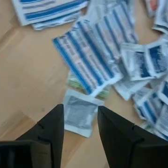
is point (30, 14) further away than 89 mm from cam yes
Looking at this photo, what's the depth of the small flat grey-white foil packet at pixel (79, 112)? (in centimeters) 17.9 cm
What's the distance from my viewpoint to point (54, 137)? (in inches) 2.6 in
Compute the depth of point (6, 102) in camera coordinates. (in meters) 0.153 m
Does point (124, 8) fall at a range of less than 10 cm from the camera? no
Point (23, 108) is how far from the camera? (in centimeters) 15.9 cm
